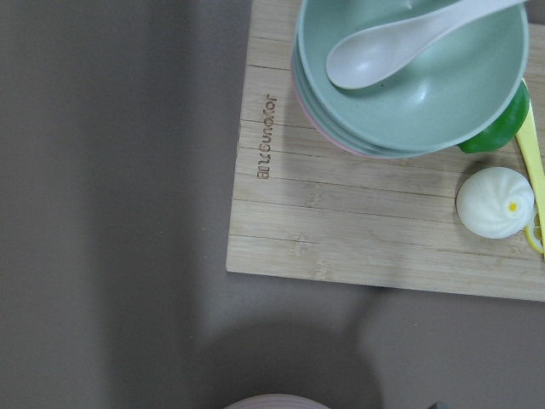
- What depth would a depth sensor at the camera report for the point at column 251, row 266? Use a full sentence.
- The point at column 251, row 266 is at a depth of 34.3 centimetres.
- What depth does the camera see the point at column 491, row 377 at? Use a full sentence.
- The point at column 491, row 377 is at a depth of 37.6 centimetres.
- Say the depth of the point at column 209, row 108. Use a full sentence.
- In camera coordinates, the point at column 209, row 108 has a depth of 34.2 centimetres.
